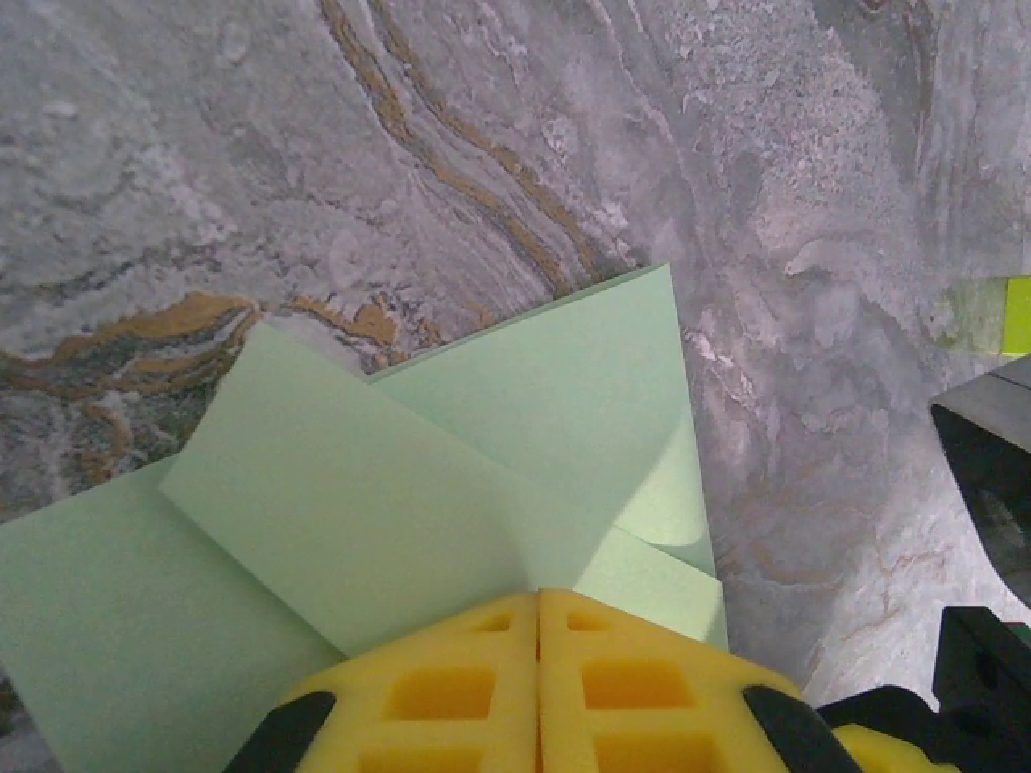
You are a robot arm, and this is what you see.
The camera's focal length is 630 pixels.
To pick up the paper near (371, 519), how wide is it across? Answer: around 2.7 centimetres
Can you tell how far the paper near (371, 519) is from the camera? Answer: around 7.4 centimetres
